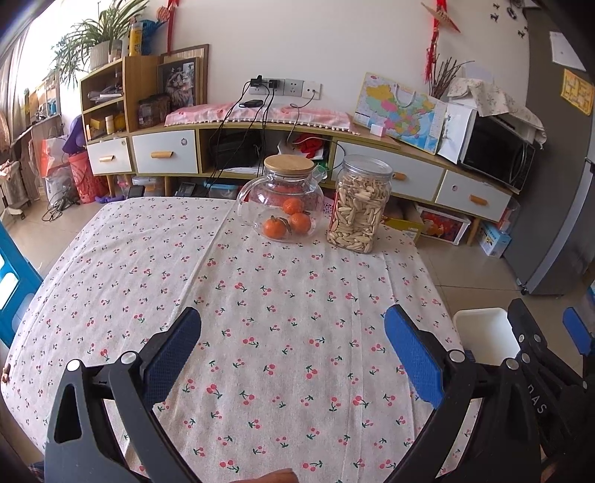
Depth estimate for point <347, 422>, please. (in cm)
18.2 centimeters
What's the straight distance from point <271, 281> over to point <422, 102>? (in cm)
105.2 centimeters
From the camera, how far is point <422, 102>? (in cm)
78.0 centimeters
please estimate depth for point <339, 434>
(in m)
0.172 meters
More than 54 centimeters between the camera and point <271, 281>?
Nope
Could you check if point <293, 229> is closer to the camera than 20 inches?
Yep
